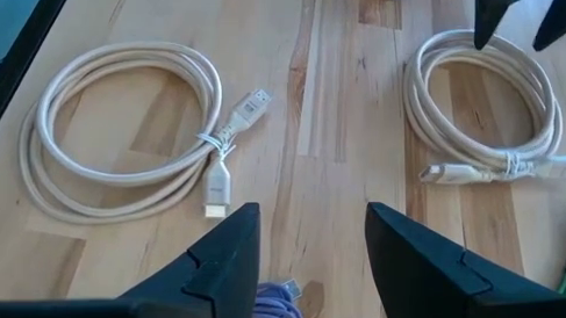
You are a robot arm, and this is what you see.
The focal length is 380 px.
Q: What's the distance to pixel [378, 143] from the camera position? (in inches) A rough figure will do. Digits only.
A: 12
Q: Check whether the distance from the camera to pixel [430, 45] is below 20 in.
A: yep
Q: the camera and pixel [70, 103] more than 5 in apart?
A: yep
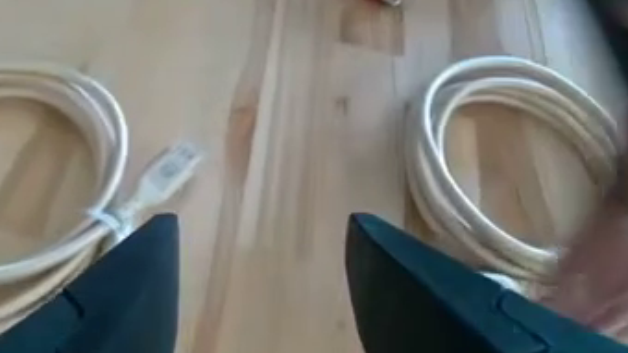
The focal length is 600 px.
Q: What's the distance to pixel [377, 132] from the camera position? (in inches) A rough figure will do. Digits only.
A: 14
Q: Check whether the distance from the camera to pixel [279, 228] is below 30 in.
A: yep
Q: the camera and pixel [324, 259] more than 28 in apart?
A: nope
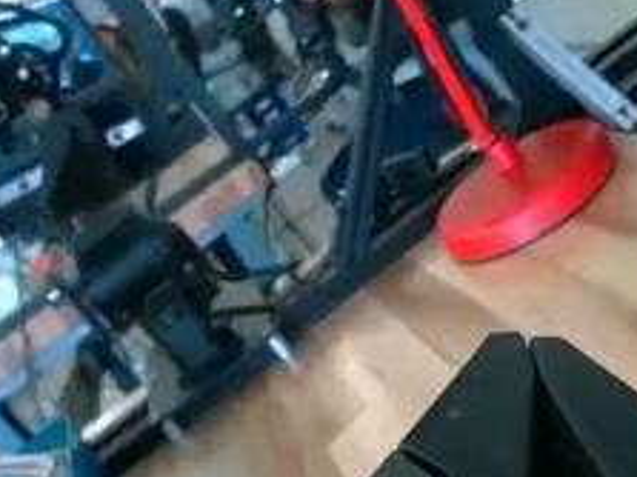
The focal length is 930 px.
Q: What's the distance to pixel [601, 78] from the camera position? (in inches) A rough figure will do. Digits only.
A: 27
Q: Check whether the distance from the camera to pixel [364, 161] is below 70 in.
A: yep
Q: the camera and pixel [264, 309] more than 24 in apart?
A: yep
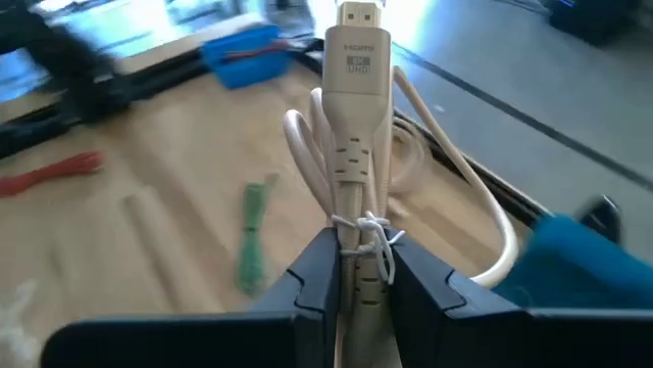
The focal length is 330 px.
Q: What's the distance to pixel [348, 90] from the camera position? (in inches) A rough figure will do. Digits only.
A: 4
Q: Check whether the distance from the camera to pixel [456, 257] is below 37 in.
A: yep
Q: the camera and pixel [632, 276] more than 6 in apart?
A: yep
